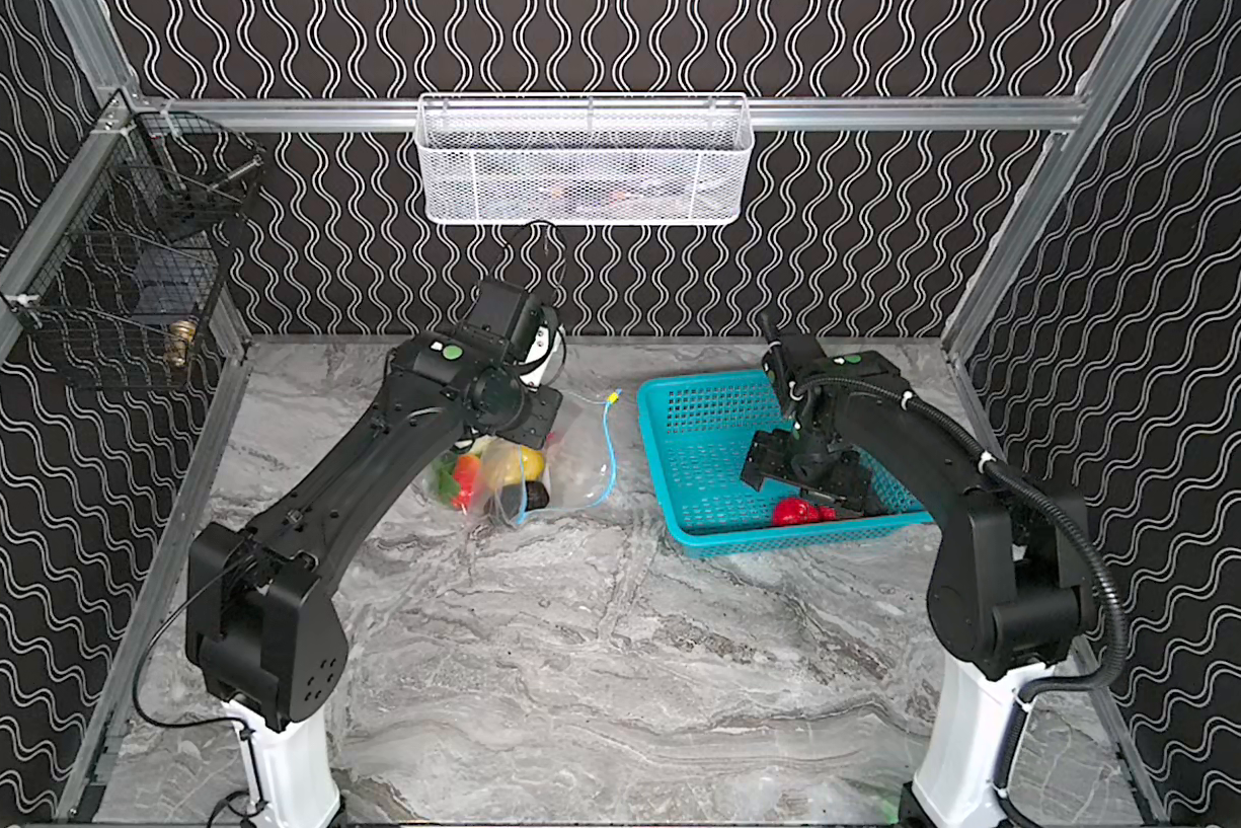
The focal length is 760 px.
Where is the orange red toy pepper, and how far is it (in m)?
(468, 479), 0.984 m
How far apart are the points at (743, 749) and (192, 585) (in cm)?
62.1
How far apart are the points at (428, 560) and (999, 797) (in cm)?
65.6
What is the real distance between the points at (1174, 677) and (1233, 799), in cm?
12.3
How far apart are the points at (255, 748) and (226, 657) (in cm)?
9.8
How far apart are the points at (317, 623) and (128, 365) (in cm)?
65.3
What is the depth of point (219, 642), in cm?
50.1
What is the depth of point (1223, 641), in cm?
75.4
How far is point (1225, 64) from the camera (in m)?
0.764
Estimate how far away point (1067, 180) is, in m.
0.998
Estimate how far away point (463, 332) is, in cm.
67.0
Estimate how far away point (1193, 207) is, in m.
0.793
